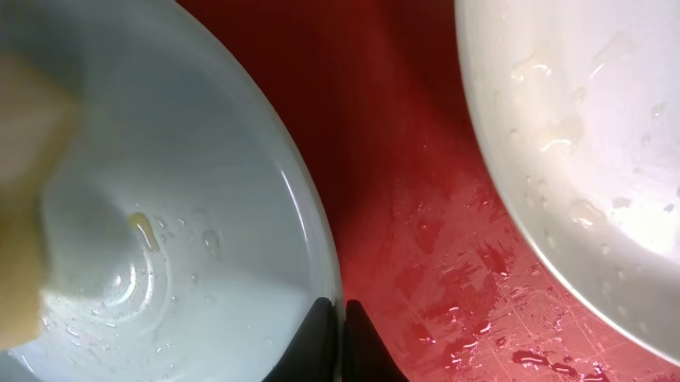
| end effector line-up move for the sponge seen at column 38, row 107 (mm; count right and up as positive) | (-94, 50) |
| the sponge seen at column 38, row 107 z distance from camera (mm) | 108 |
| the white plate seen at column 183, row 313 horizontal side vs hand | left |
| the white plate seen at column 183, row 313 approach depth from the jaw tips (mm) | 17 |
